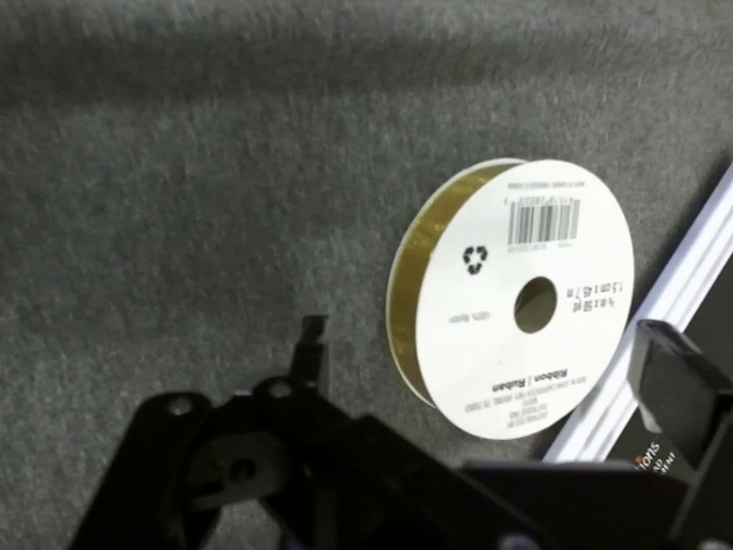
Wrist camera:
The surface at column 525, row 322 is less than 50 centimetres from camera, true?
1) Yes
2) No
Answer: 1) Yes
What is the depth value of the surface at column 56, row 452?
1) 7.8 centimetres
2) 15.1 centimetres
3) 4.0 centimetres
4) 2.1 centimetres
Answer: 2) 15.1 centimetres
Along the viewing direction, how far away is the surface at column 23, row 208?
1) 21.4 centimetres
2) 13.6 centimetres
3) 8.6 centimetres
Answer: 2) 13.6 centimetres
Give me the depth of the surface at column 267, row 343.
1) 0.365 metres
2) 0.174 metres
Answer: 2) 0.174 metres
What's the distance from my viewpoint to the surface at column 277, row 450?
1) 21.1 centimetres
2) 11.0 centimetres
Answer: 2) 11.0 centimetres
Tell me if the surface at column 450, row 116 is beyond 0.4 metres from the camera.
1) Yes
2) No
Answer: 2) No
